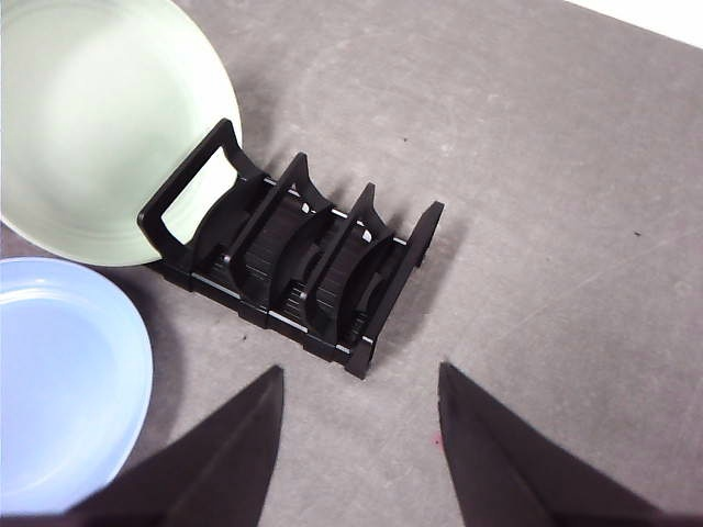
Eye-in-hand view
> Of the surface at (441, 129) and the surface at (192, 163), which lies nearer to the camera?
surface at (192, 163)
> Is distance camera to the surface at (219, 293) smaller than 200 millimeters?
no
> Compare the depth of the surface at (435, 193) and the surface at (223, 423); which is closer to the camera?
surface at (223, 423)
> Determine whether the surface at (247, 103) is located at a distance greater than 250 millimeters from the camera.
yes
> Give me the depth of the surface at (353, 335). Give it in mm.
367
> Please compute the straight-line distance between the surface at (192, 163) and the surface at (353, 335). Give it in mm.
169
